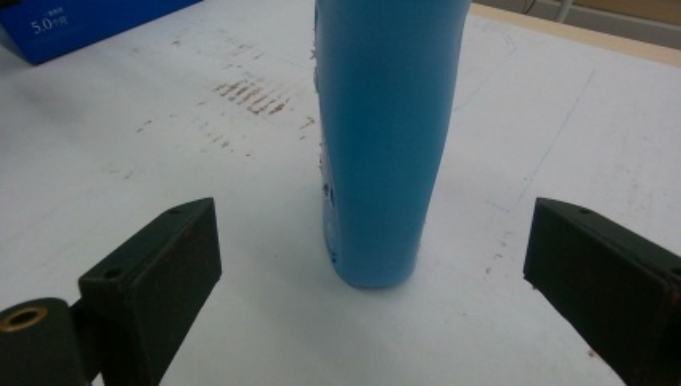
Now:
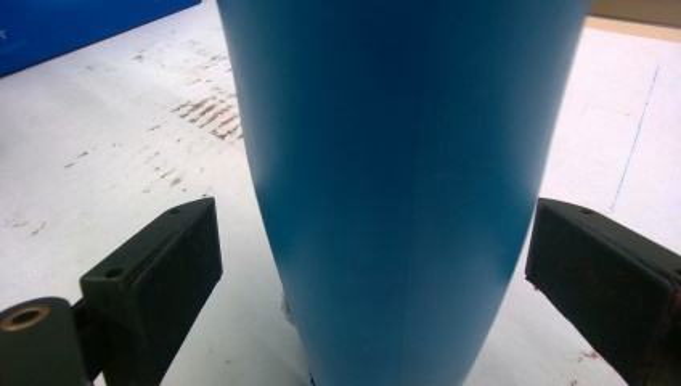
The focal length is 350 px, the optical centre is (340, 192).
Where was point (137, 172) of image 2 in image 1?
[194, 137]
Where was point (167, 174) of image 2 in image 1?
[217, 139]
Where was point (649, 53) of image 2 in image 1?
[589, 59]
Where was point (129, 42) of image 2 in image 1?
[164, 28]
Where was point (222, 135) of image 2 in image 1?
[256, 111]
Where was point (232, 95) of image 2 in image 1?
[260, 79]
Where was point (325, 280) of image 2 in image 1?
[354, 172]
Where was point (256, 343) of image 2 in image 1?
[293, 246]
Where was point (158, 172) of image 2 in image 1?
[210, 137]
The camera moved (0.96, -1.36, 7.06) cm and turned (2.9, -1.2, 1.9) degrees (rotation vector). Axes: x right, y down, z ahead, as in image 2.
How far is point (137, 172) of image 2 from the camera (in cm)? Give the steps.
Same point in image 1: (194, 137)
Lens distortion: small
With the camera's turn undone = (194, 137) rotated by (-2.9, 1.2, -1.9) degrees = (202, 160)
Shift in x = 202 - 137 = 65 px
Pixels from centre = 202 - 340 = -138 px
Depth = (focal length * move right - pixels from centre * move ahead) / shift = (350 * 0.96 - (-138) * 7.06) / 65 = (336 - (-974.28)) / 65 = 1310.28 / 65 = 20.2 cm
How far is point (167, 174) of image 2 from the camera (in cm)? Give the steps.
Same point in image 1: (217, 139)
Lens distortion: small
With the camera's turn undone = (217, 139) rotated by (-2.9, 1.2, -1.9) degrees = (225, 161)
Shift in x = 225 - 167 = 58 px
Pixels from centre = 225 - 340 = -115 px
Depth = (focal length * move right - pixels from centre * move ahead) / shift = (350 * 0.96 - (-115) * 7.06) / 58 = (336 - (-811.9)) / 58 = 1147.9 / 58 = 19.8 cm
